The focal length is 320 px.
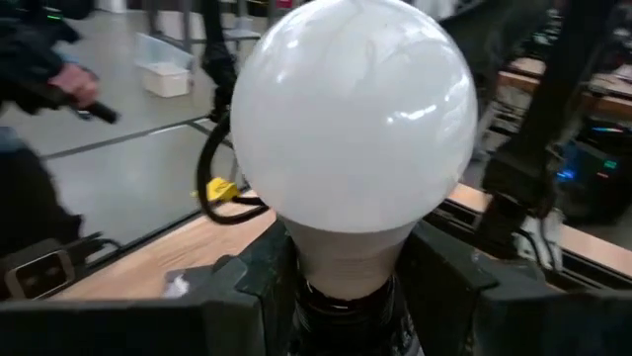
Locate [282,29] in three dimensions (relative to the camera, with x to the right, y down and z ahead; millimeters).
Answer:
(-7, -31, 66)

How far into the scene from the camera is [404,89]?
0.201ft

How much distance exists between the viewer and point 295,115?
0.205 feet

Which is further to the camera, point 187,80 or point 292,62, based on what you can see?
point 187,80

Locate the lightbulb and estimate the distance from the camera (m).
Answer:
(355, 130), 0.061 m

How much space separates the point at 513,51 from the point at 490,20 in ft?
0.097

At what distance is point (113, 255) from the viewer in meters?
0.376

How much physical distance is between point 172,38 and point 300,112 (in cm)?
366.1

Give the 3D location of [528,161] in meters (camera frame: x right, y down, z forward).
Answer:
(0.269, -0.019, 0.400)

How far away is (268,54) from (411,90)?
3.0 cm

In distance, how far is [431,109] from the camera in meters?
0.063

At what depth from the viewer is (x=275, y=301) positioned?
0.067 m

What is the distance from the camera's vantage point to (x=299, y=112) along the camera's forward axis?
62mm

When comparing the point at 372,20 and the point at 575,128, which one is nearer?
the point at 372,20

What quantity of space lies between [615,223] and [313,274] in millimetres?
2504

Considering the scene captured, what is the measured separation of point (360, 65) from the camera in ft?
0.200

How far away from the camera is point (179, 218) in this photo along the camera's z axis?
44.5 cm

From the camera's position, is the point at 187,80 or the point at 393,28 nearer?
the point at 393,28
